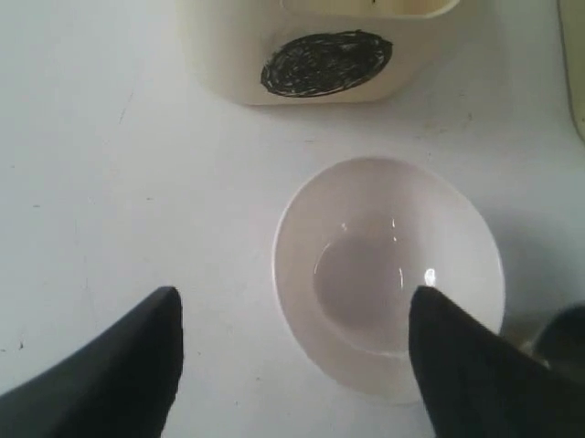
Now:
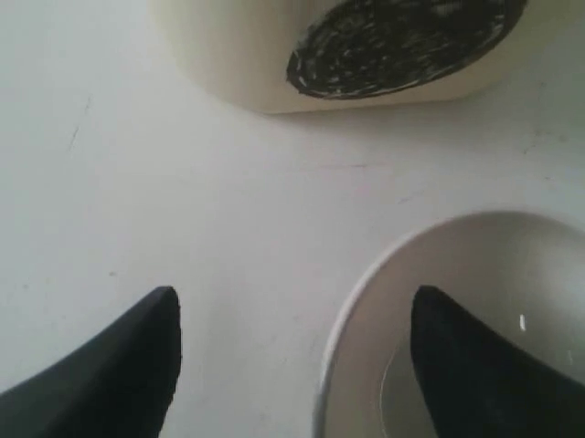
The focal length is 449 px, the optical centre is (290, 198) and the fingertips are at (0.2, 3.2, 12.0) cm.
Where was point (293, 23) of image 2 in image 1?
[264, 50]
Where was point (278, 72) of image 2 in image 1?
[255, 78]
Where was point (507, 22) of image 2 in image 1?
[385, 55]
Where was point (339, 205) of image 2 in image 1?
[295, 165]
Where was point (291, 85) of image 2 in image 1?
[263, 86]
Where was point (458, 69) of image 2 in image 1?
[365, 81]
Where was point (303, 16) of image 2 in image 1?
[269, 47]
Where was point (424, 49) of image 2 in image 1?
[341, 68]
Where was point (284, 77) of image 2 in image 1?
[259, 81]
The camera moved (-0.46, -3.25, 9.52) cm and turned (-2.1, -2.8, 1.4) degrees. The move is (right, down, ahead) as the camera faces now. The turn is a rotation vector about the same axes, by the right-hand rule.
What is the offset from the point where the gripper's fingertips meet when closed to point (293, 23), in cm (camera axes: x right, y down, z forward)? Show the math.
Match in image 1: (264, 50)
Lens distortion: small
With the camera's turn undone = (264, 50) rotated by (2.1, 2.8, -1.4) degrees = (282, 32)
Parallax in x = 282 - 293 = -11 px
Pixels from centre = 282 - 290 = -8 px
Depth = (focal length · move right - pixels from centre · move ahead) / parallax = (449 · (-0.46) - (-8) · 9.52) / (-11) = (-206.54 - (-76.16)) / (-11) = -130.38 / (-11) = 11.9 cm
Right of the camera = (x - centre x) · depth / focal length = (293 - 290) · 11.9 / 449 = 0.1 cm
Down from the camera = (y - centre y) · depth / focal length = (23 - 198) · 11.9 / 449 = -4.6 cm
Offset = (right, down, depth) - fingertips = (0.1, -4.6, 11.9) - (0.2, 3.2, 12.0) = (-0.1, -7.8, -0.1) cm
Between the fingers? no
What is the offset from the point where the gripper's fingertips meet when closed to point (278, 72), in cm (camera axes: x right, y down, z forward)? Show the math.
Match in image 1: (255, 78)
Lens distortion: small
With the camera's turn undone = (255, 78) rotated by (2.1, 2.8, -1.4) degrees = (274, 61)
Parallax in y = 61 - 72 = -11 px
Pixels from centre = 61 - 198 = -137 px
Depth = (focal length · move down - pixels from centre · move ahead) / parallax = (449 · (-3.25) - (-137) · 9.52) / (-11) = (-1459.25 - (-1304.24)) / (-11) = -155.01 / (-11) = 14.1 cm
Right of the camera = (x - centre x) · depth / focal length = (278 - 290) · 14.1 / 449 = -0.4 cm
Down from the camera = (y - centre y) · depth / focal length = (72 - 198) · 14.1 / 449 = -4.0 cm
Offset = (right, down, depth) - fingertips = (-0.4, -4.0, 14.1) - (0.2, 3.2, 12.0) = (-0.6, -7.2, 2.1) cm
Between the fingers? no
